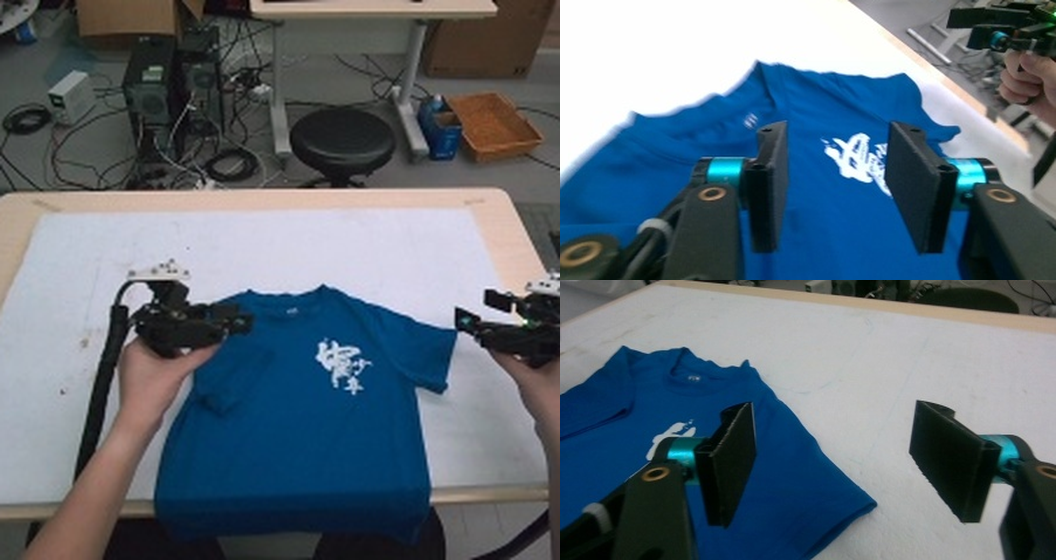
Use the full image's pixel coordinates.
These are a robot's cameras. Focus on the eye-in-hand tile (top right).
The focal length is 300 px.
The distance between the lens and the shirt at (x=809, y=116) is 27.2 centimeters.
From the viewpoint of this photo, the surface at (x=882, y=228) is 22.3 centimeters away.
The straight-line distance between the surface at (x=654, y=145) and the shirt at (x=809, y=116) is 13.4 centimeters.
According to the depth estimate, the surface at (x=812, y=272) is 17.8 centimeters from the camera.
